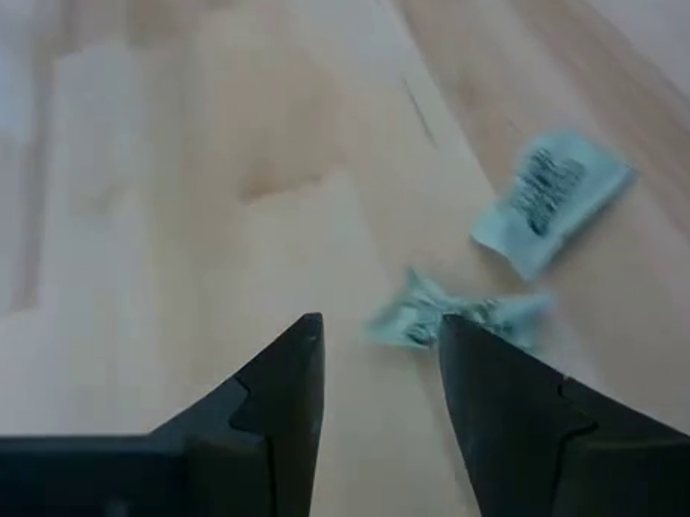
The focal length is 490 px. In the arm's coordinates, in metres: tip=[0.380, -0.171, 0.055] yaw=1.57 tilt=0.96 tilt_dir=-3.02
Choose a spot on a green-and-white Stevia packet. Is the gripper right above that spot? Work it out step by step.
Green-and-white Stevia packet: pixel (573, 177)
Going straight down, the gripper lands at: (397, 392)
Error right in the image ≈ 0.062 m
Error up in the image ≈ 0.063 m
Image right, in the arm's axes = (cos(yaw), sin(yaw)) = (cos(1.57), sin(1.57)) = (0.001, 1.000)
Image up, in the arm's axes = (-sin(yaw), cos(yaw)) = (-1.000, 0.001)
Move = error right × image right + error up × image up = 0.062 × (0.001, 1.000) + 0.063 × (-1.000, 0.001) = (-0.063, 0.062) m
Target = tip + move = (0.380, -0.171) + (-0.063, 0.062) = (0.317, -0.109) m
Length of the move = √((-0.063)² + 0.062²) = 0.088 m
Lined up (within 0.02 m)? 0.088 ≥ 0.02, so no
